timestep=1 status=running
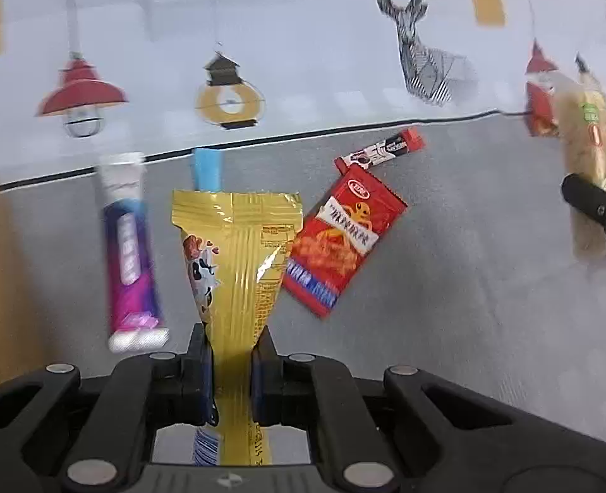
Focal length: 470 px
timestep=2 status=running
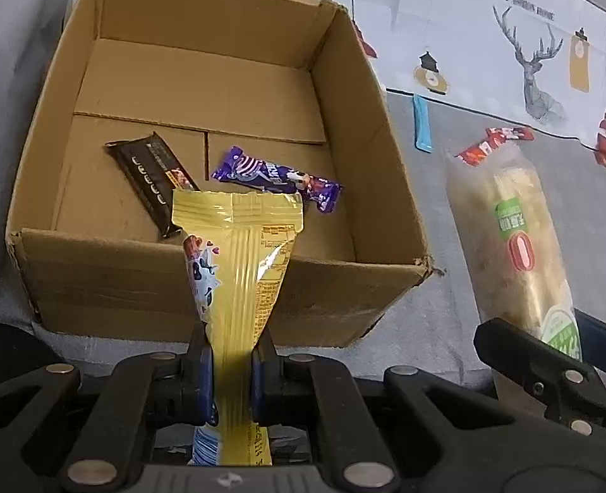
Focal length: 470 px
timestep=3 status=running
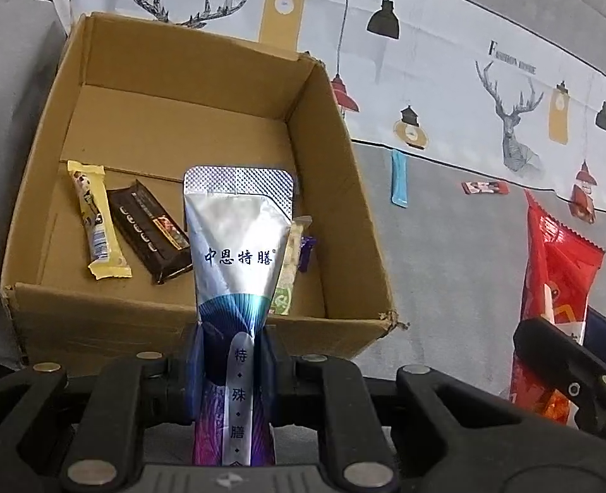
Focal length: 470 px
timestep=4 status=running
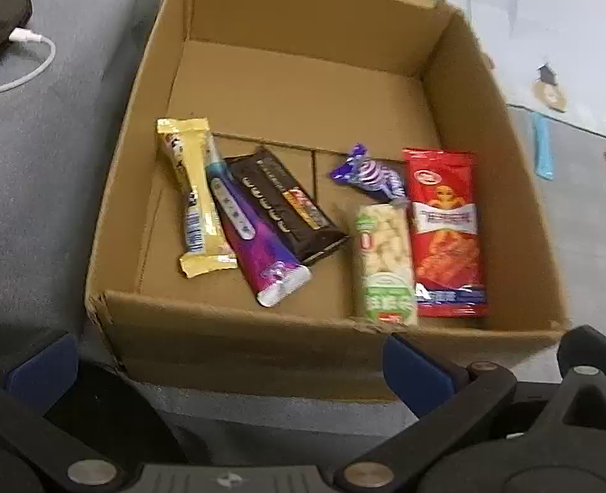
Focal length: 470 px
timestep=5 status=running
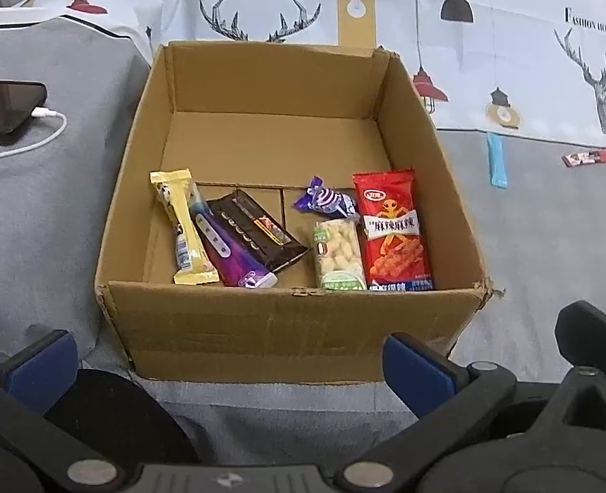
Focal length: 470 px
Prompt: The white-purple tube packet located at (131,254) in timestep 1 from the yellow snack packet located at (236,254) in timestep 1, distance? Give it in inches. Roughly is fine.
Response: Approximately 9 inches

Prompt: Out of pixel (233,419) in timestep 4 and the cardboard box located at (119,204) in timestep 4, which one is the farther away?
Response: Pixel (233,419) in timestep 4

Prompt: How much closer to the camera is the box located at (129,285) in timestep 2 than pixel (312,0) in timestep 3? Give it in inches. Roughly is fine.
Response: 15 inches

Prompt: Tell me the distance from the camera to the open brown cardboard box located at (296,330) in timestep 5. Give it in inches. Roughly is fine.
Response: Approximately 13 inches

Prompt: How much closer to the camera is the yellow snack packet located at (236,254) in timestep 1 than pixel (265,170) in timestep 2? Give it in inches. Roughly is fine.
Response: 11 inches

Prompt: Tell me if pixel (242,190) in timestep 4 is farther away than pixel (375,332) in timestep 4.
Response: Yep

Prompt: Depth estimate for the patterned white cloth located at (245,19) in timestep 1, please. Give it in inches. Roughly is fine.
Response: Approximately 16 inches

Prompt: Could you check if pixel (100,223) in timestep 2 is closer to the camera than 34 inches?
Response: Yep

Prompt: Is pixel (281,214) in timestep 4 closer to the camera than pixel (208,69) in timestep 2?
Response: Yep

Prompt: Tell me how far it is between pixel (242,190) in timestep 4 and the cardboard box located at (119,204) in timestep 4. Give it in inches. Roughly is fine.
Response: Approximately 5 inches

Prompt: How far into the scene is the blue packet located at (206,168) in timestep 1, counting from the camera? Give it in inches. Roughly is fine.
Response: Approximately 15 inches

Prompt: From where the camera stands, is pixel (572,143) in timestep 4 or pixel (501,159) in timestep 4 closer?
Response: Pixel (501,159) in timestep 4

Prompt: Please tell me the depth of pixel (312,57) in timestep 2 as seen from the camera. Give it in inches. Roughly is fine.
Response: Approximately 21 inches

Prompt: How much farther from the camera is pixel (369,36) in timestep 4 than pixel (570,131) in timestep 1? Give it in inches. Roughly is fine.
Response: 7 inches

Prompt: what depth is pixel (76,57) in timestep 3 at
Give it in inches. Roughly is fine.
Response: Approximately 16 inches

